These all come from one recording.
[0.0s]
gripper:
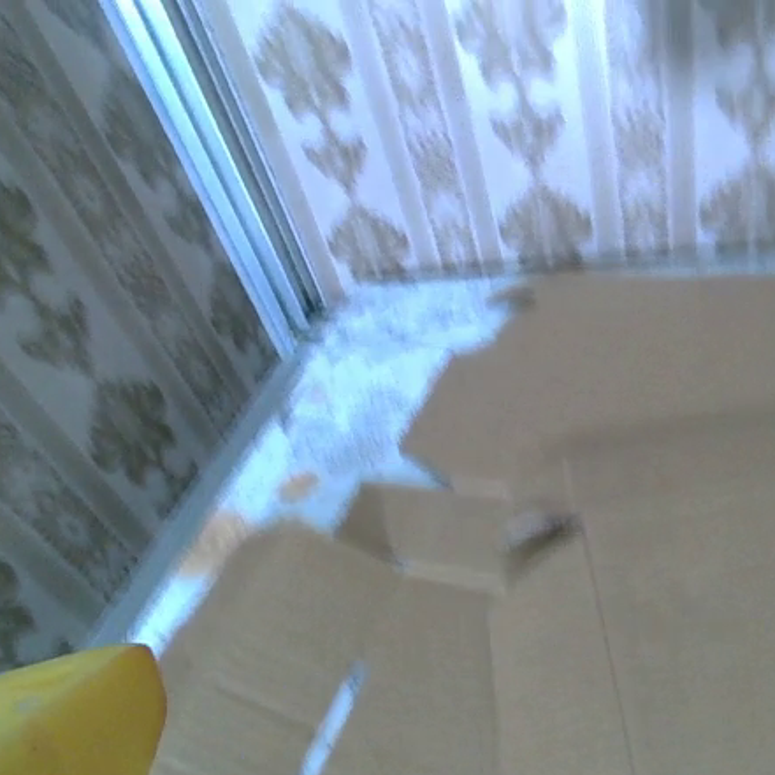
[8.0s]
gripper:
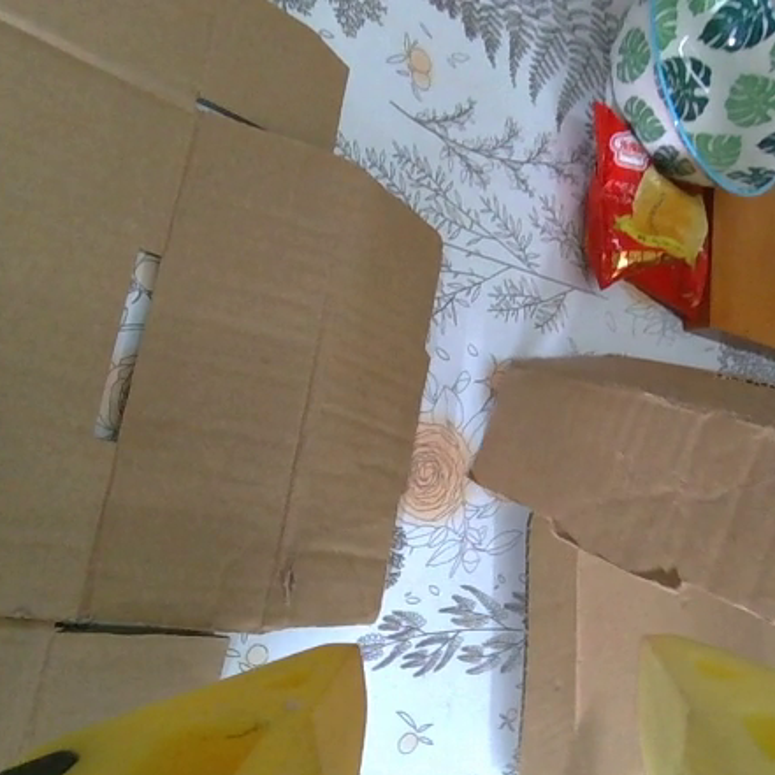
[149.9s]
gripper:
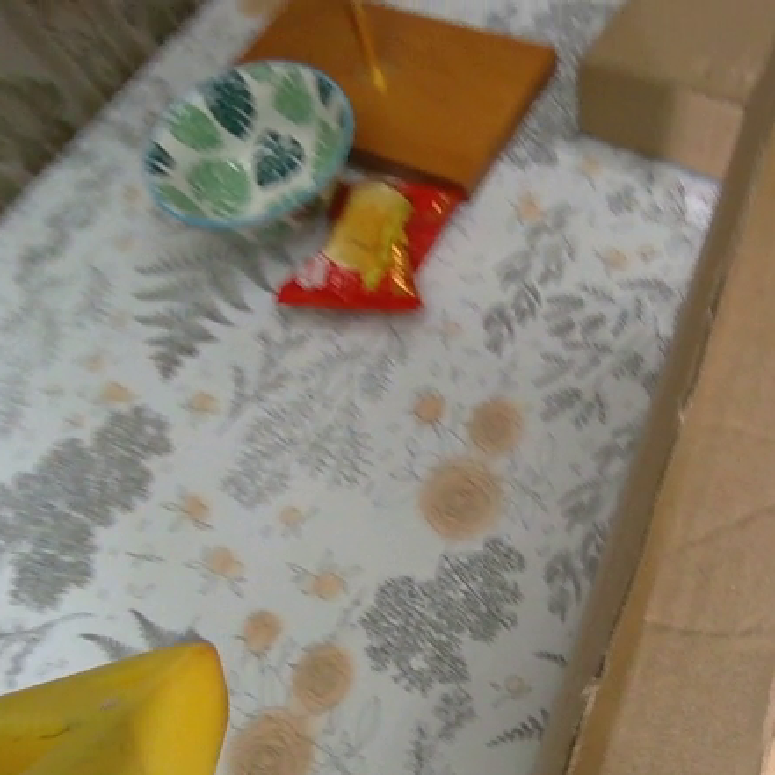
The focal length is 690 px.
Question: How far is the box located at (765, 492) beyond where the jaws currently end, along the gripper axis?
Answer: 67 mm

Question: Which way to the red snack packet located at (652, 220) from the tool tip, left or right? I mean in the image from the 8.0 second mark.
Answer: Right

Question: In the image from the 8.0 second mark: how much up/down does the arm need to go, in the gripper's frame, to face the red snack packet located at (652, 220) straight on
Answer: 16 mm up

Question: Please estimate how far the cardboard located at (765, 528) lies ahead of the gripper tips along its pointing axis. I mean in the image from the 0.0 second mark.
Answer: 178 mm

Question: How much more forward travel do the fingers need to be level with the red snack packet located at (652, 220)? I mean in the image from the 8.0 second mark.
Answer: 271 mm

